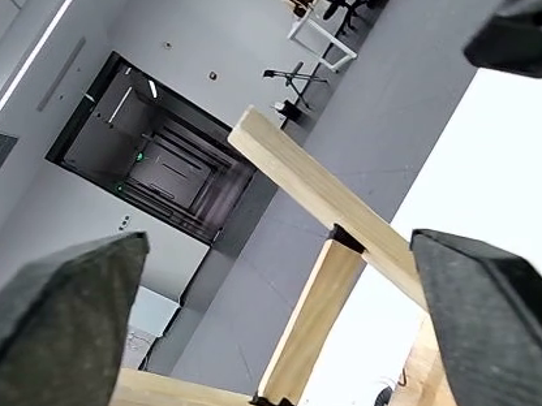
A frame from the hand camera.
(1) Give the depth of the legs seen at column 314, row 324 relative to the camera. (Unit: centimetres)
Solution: 23.7
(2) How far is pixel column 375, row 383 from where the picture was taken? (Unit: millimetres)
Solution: 368
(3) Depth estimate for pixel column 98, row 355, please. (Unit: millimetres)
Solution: 74
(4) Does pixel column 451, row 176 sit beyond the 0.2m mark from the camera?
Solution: Yes
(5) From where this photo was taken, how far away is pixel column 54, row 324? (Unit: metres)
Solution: 0.064
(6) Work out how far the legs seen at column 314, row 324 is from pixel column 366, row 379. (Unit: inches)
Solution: 7.6
